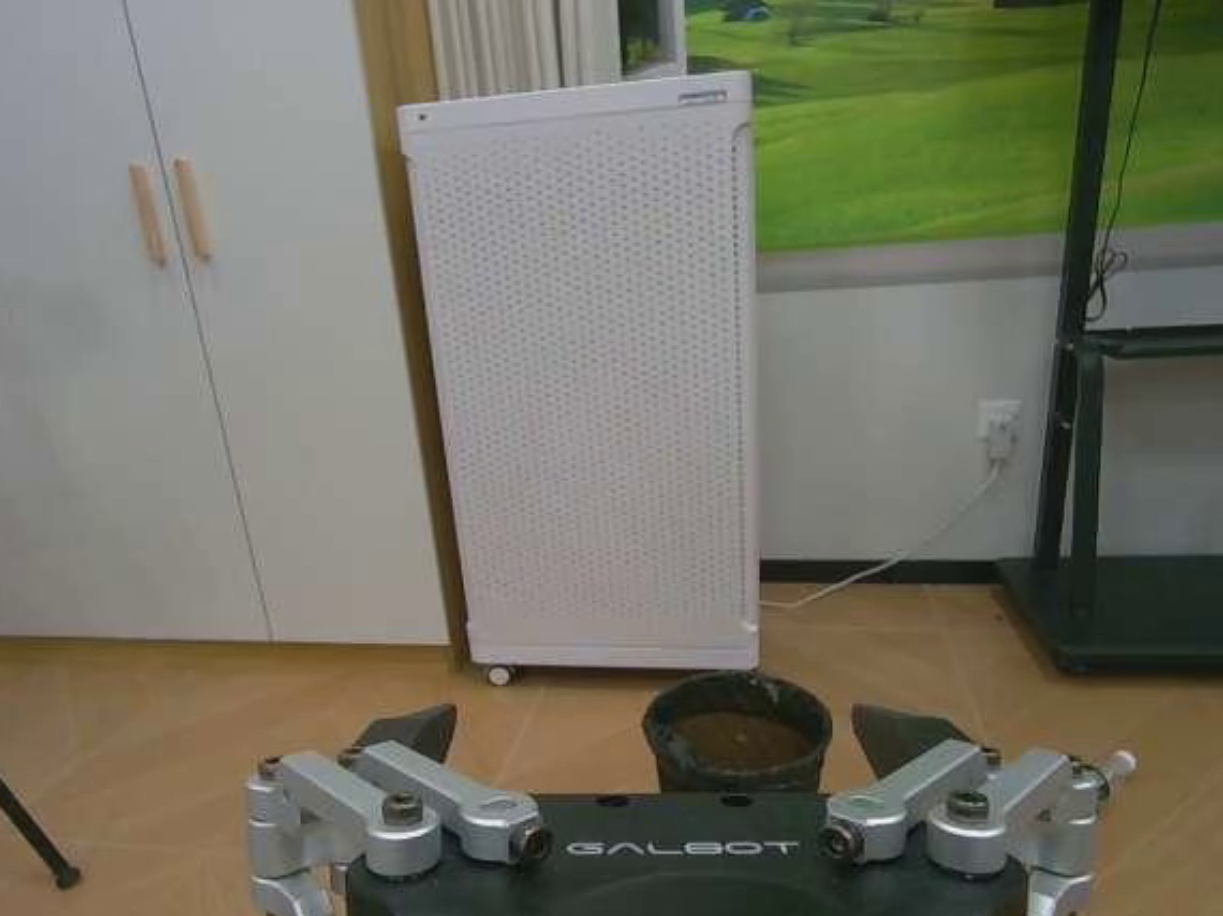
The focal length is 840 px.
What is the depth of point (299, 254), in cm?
147.1
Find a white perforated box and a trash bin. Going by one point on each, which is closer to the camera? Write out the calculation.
White perforated box: at (582, 215), depth ≈ 133.8 cm
Trash bin: at (726, 730), depth ≈ 117.6 cm
Comparison: 117.6 < 133.8
Closer: trash bin
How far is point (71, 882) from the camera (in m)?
1.222
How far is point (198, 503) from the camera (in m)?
1.688
